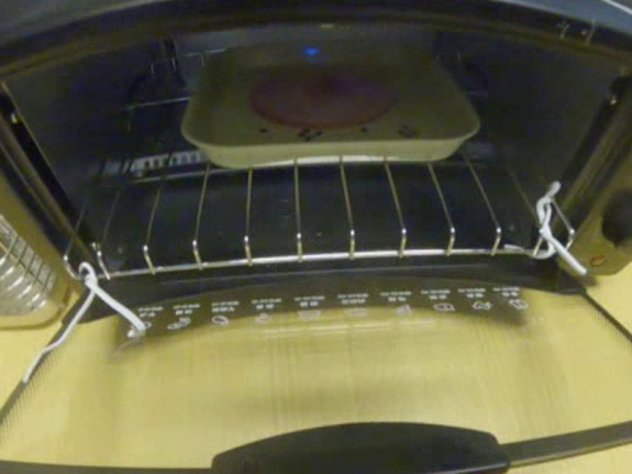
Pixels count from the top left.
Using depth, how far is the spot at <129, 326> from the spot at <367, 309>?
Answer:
0.144 m
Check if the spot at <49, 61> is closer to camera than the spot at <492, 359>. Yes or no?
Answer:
yes
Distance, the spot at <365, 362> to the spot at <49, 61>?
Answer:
0.219 m
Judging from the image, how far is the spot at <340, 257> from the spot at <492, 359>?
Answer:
0.110 m
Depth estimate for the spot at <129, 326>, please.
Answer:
0.247 m
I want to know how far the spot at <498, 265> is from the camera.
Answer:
0.252 m
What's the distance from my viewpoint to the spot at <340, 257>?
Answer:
0.257 m
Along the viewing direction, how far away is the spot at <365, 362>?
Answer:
0.227 m
